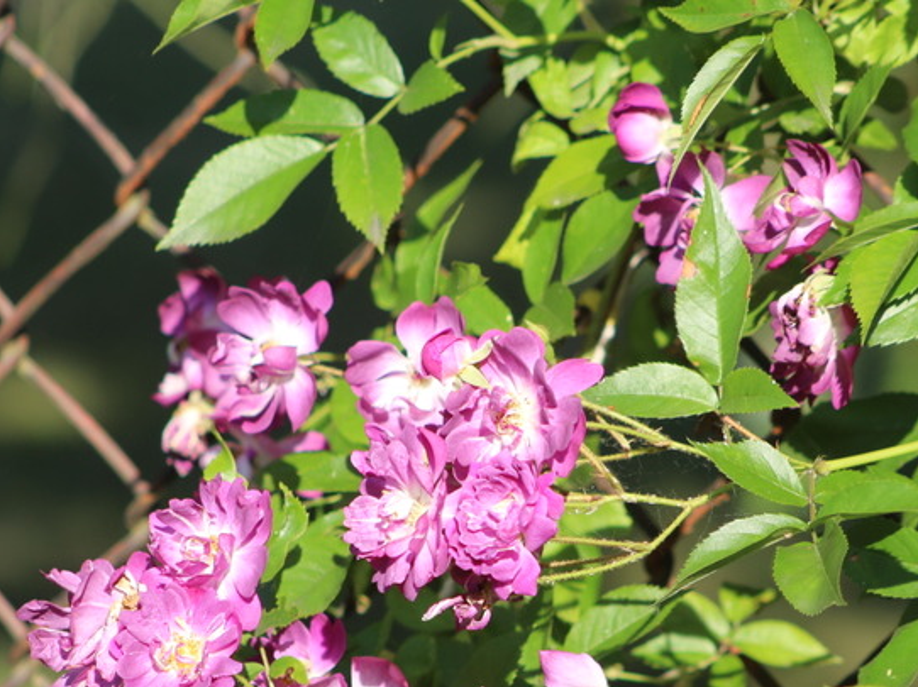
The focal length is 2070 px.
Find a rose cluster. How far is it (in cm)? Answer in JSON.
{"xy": [461, 457], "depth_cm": 49.1}
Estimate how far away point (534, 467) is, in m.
0.496
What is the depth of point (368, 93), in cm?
60.2
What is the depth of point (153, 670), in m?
0.510
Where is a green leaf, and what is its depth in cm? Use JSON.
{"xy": [713, 290], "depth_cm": 51.6}
